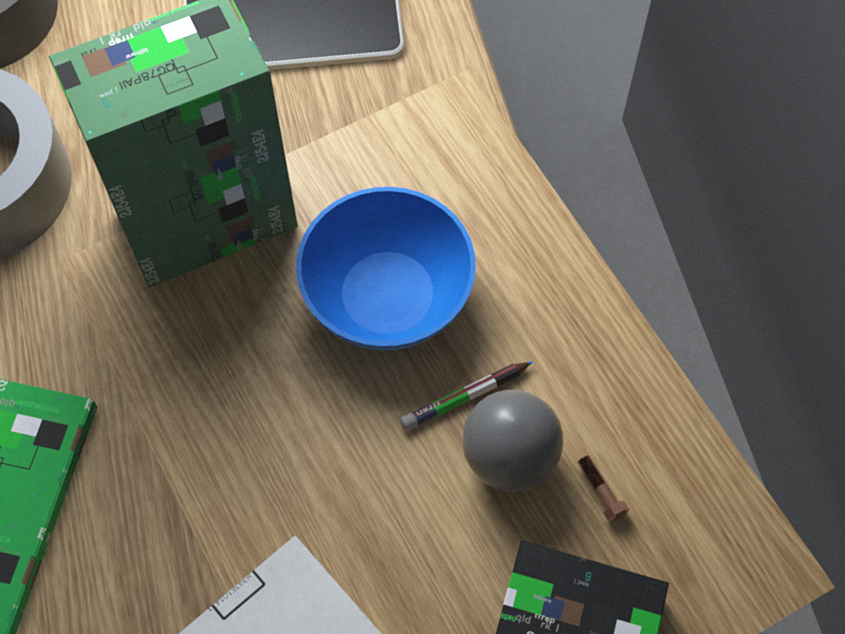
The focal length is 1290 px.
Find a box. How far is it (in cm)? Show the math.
Pixel: (182, 135)
Opposite edges: (98, 172), (274, 99)
Size in pixels = √((274 - 98)² + (172 - 99)²) = 191 px
True size ≈ 10.0 cm
Distance from the camera = focal length · true size / size in pixels = 1290 · 10.0 / 191 = 67.5 cm
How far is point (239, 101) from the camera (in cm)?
67.4
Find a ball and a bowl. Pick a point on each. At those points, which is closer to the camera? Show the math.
Ball: at (512, 440), depth ≈ 69.3 cm
Bowl: at (386, 268), depth ≈ 79.5 cm
Comparison: 69.3 < 79.5
Closer to the camera: ball
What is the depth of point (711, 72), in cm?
142.9
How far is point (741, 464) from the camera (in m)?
0.744
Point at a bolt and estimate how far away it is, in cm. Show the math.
Pixel: (603, 490)
Opposite edges: (583, 457), (620, 517)
Size in pixels = √((620 - 583)² + (517 - 457)²) = 70 px
True size ≈ 4.0 cm
Distance from the camera = focal length · true size / size in pixels = 1290 · 4.0 / 70 = 73.7 cm
